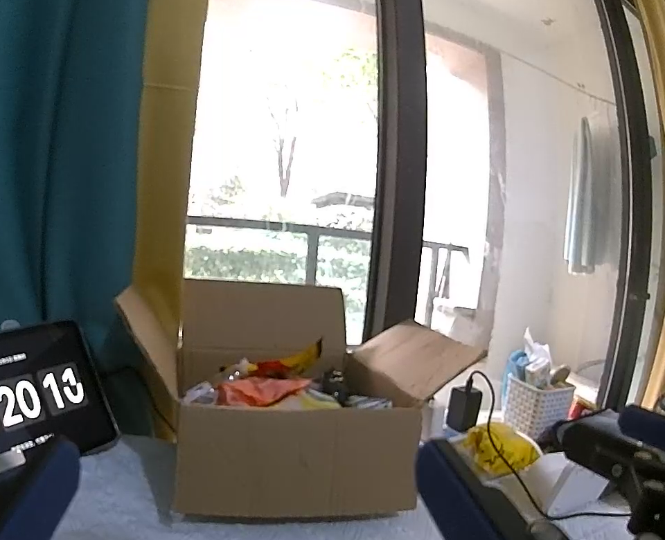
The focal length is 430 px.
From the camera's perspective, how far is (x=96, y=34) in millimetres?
402

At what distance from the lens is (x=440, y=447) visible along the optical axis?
104 millimetres

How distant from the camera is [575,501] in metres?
0.41

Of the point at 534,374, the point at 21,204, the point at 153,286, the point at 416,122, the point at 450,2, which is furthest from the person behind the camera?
the point at 450,2

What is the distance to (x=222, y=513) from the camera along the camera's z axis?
0.34 meters

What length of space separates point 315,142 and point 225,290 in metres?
0.38

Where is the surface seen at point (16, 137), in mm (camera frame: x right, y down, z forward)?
(-372, -181, 399)

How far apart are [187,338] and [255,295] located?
0.424 feet

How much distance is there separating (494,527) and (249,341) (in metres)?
0.58

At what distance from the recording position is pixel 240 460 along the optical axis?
1.189ft

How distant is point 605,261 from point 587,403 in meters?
1.27

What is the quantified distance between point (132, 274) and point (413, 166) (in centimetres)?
48.0

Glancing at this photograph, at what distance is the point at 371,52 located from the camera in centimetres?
79.1

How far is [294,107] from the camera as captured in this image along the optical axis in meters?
0.80

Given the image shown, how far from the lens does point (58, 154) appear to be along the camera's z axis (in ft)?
1.39

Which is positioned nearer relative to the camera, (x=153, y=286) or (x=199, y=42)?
(x=199, y=42)

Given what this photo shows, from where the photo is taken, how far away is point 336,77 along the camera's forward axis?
794mm

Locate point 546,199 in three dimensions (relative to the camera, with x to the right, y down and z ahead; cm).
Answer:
(88.4, -30.7, 157.1)

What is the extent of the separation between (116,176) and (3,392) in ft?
0.95

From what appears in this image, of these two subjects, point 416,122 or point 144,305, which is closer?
point 144,305

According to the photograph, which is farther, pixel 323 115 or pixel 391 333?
pixel 323 115

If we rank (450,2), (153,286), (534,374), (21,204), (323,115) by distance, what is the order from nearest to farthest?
(21,204)
(153,286)
(534,374)
(323,115)
(450,2)

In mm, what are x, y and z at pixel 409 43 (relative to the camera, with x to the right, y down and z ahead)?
(158, -414, 696)
